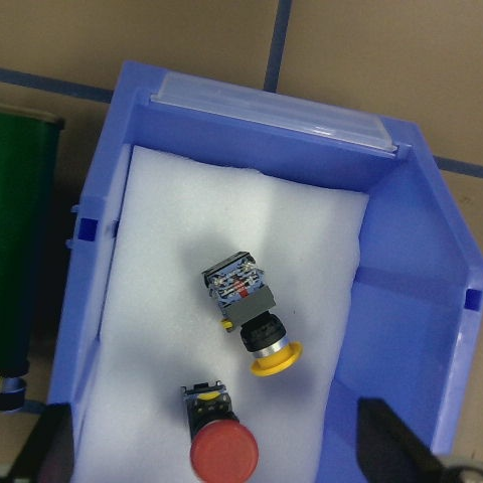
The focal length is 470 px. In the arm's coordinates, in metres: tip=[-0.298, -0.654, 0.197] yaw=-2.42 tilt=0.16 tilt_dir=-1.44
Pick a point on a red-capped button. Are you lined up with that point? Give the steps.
Red-capped button: pixel (225, 447)
Spot straight below the gripper: (174, 329)
Gap right in the picture ≈ 0.022 m
Gap up in the picture ≈ -0.054 m
Picture right, in the arm's axes = (cos(yaw), sin(yaw)) = (cos(-2.42), sin(-2.42)) = (-0.751, -0.661)
Picture up, in the arm's axes = (-sin(yaw), cos(yaw)) = (0.661, -0.751)
Move = gap right × picture right + gap up × picture up = 0.022 × (-0.751, -0.661) + (-0.054) × (0.661, -0.751) = (-0.052, 0.026) m
Target = tip + move = (-0.298, -0.654) + (-0.052, 0.026) = (-0.350, -0.628) m
Distance to move = √((-0.052)² + 0.026²) = 0.058 m
Lined up (within 0.02 m)? 0.058 ≥ 0.02, so no
